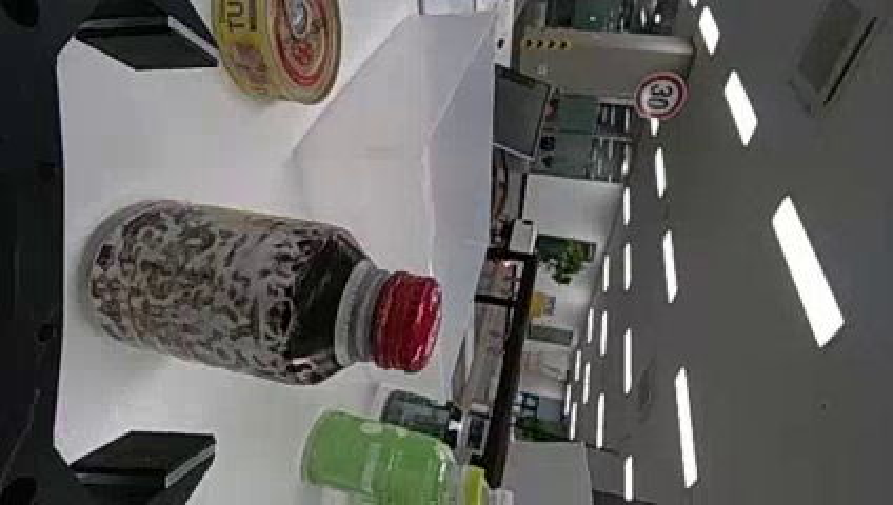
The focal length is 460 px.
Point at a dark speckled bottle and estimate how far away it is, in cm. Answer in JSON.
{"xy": [243, 291], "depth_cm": 15.9}
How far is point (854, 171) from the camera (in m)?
2.823
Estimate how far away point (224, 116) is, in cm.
24.4
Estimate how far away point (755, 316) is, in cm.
378.3
